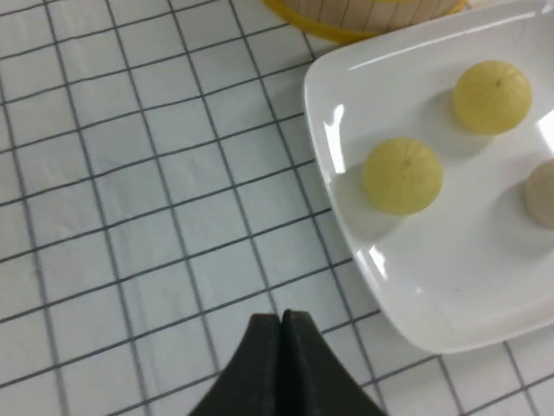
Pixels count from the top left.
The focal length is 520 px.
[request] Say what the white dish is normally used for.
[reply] Holding or serving food.
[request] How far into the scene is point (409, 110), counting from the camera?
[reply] Its depth is about 0.417 m.
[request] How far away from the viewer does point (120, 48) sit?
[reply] I'd estimate 0.420 m.
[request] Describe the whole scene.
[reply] A white dish holding two round yellowish objects and a paler one at its edge sits on a surface of white square tiles with dark grout lines. Part of a yellowish-brown container shows at the top, and a dark gripper reaches in from the bottom.
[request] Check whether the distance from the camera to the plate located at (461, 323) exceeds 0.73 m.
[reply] No.
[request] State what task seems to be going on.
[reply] The gripper seems to be handling small round objects in a white dish.
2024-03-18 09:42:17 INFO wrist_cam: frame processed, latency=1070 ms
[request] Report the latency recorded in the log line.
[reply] The recorded latency is 1070 ms.
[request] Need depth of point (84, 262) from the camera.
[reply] Roughly 0.357 m.
